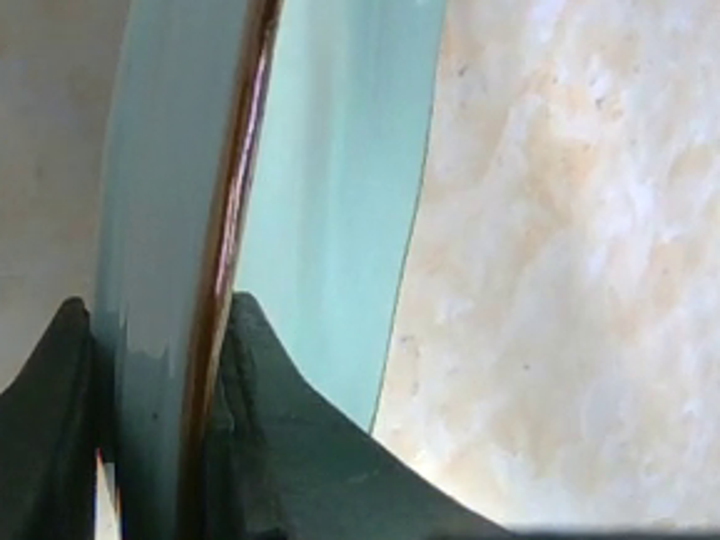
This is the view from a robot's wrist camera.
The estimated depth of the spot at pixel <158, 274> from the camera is 11cm.
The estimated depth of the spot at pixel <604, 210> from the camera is 39cm.
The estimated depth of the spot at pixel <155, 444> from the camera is 11cm.
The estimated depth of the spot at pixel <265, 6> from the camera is 11cm.
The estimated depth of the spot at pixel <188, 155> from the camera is 11cm.
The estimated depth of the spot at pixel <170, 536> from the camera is 11cm.
